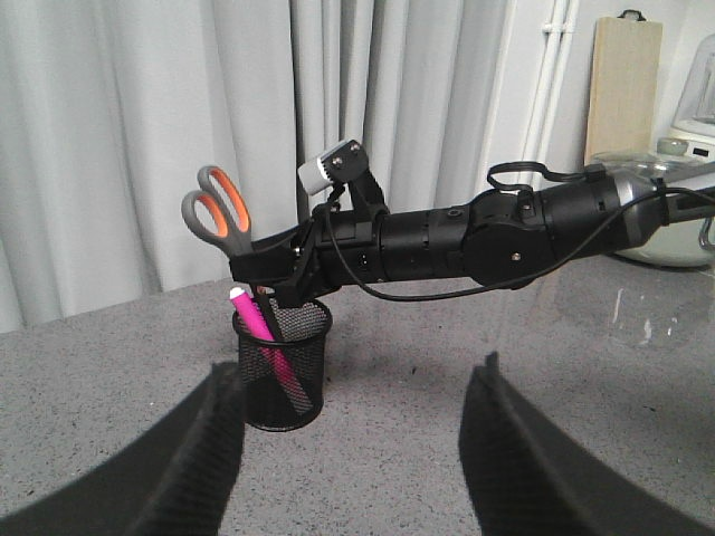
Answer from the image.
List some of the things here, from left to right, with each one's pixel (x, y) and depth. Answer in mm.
gray curtain: [111, 111]; 604 mm
pink marker: [254, 321]; 475 mm
black mesh pen holder: [283, 376]; 482 mm
wooden board: [626, 54]; 1141 mm

